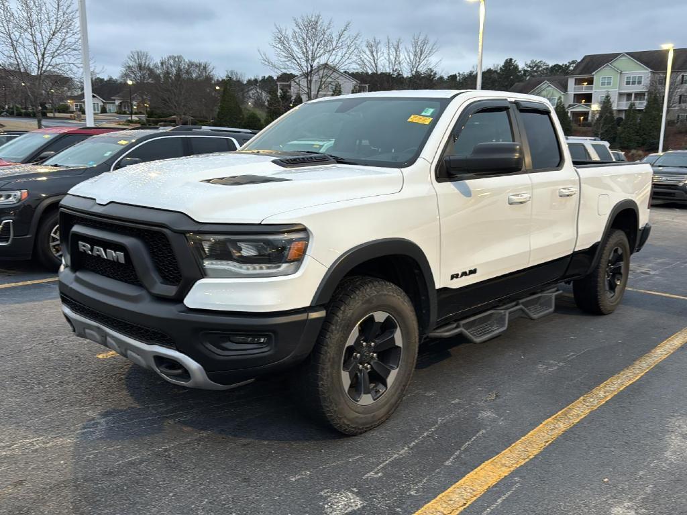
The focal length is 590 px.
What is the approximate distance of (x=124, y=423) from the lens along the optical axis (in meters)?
3.42

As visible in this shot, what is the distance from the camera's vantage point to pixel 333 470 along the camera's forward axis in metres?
2.99

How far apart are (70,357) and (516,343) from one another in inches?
141

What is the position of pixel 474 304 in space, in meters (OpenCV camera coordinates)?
(0.90, 0.33, 4.06)

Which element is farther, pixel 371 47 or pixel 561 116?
pixel 561 116

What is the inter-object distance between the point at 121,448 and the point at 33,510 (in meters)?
0.59

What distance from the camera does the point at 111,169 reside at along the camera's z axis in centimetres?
769

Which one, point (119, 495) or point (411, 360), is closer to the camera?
point (119, 495)

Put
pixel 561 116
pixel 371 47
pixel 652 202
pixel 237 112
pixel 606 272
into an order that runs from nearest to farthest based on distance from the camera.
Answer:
pixel 606 272
pixel 652 202
pixel 371 47
pixel 237 112
pixel 561 116

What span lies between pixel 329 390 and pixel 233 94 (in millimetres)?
42855

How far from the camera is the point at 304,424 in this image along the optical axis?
11.4ft

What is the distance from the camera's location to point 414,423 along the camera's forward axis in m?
3.51

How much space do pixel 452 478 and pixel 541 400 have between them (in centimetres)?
123

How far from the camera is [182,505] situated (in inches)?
105

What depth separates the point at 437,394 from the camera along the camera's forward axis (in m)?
3.93

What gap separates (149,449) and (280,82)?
5249 centimetres

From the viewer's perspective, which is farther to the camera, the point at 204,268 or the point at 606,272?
the point at 606,272

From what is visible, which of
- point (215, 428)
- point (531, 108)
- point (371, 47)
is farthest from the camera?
point (371, 47)

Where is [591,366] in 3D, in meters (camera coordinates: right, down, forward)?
(1.90, 0.83, 4.52)

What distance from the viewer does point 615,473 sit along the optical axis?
3.02 meters

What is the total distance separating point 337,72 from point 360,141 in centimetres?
3204

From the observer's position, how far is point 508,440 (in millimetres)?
3326

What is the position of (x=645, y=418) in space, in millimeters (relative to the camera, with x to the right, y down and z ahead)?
(1866, 992, 3648)
